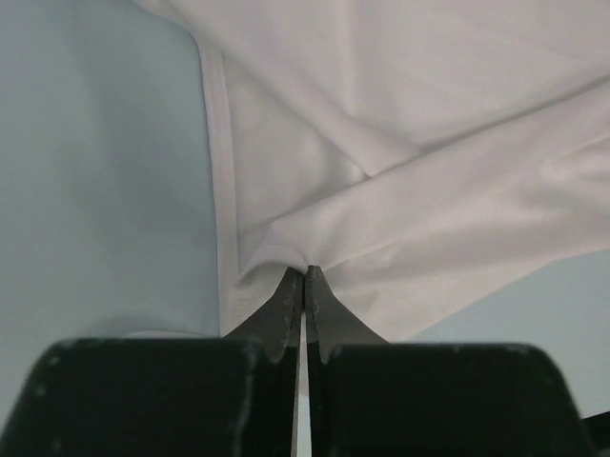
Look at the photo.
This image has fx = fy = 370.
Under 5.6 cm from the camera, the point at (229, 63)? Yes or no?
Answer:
no
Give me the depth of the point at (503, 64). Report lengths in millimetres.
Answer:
Estimated at 156 mm.
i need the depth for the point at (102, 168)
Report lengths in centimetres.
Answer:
Somewhere near 12.8 cm.
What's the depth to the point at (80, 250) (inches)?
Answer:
Depth: 5.3 in.
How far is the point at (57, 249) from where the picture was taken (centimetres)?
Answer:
About 13.2 cm.
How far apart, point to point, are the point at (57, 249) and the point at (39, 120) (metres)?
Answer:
The distance is about 0.045 m.
